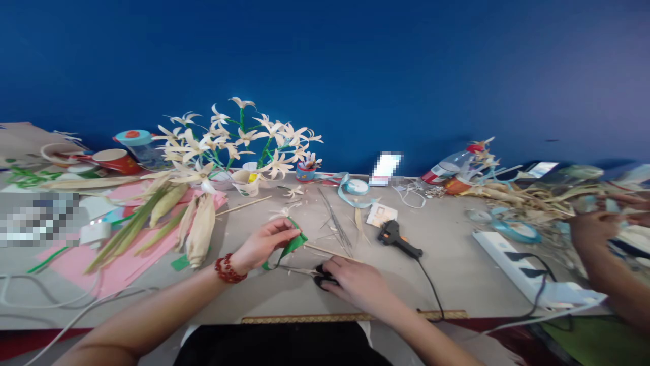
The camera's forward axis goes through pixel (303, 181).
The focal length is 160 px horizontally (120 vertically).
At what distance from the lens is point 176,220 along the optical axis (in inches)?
15.98

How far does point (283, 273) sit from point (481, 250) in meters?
0.532

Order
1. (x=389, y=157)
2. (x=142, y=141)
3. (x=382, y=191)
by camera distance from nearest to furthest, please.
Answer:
(x=142, y=141)
(x=389, y=157)
(x=382, y=191)

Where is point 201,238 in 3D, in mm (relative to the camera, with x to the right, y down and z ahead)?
(-225, 167, 352)

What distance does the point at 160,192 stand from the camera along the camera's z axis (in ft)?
1.400

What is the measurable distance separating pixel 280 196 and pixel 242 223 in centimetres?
14.5

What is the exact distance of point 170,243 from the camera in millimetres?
363

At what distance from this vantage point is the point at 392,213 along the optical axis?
479 millimetres

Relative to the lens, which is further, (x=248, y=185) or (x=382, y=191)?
(x=382, y=191)

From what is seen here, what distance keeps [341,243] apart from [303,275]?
128mm

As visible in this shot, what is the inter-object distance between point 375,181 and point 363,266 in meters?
0.352

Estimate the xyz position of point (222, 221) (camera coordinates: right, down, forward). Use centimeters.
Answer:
(-21.1, 14.1, 41.7)

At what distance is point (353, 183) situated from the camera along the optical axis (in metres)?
0.538

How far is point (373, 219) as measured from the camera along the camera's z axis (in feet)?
1.508

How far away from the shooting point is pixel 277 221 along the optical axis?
307 millimetres

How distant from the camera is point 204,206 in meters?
0.411

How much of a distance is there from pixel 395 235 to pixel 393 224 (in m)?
0.036

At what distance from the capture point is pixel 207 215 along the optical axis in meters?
0.390

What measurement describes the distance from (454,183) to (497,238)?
9.03 inches

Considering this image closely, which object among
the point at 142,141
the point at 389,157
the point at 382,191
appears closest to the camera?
the point at 142,141

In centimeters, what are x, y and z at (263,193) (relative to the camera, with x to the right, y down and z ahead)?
(-12.5, 5.1, 50.1)

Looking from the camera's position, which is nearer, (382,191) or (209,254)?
(209,254)
